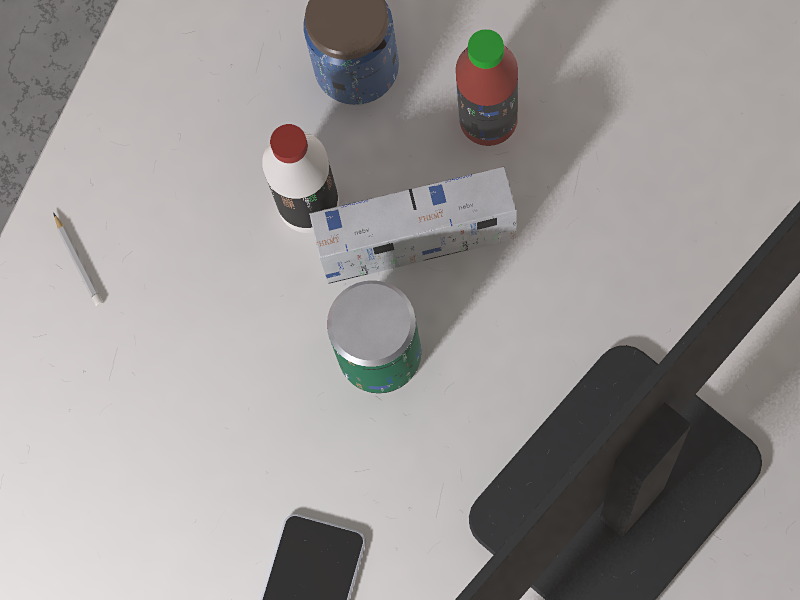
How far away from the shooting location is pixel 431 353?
1.69m

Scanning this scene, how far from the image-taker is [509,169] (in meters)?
1.73

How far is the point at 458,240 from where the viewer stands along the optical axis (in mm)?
1679

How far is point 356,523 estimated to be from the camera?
165.4 centimetres

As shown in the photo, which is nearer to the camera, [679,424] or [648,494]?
[679,424]

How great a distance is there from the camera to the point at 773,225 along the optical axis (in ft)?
5.59

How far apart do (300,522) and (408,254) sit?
0.25m

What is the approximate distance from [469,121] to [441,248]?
116mm

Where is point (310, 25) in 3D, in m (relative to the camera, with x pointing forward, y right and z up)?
(1.654, -0.077, 0.237)

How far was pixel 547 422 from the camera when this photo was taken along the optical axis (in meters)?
1.66

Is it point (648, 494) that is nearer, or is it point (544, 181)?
point (648, 494)

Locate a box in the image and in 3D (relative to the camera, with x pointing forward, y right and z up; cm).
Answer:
(415,225), at (163.7, 1.3, 6.4)

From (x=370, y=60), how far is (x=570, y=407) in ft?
1.14

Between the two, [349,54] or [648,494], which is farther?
[349,54]

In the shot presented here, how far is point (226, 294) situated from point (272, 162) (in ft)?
0.54

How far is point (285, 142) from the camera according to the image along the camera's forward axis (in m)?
1.58

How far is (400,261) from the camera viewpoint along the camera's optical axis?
169.8 cm

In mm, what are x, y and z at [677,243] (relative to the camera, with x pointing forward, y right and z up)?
(1704, 247, 50)
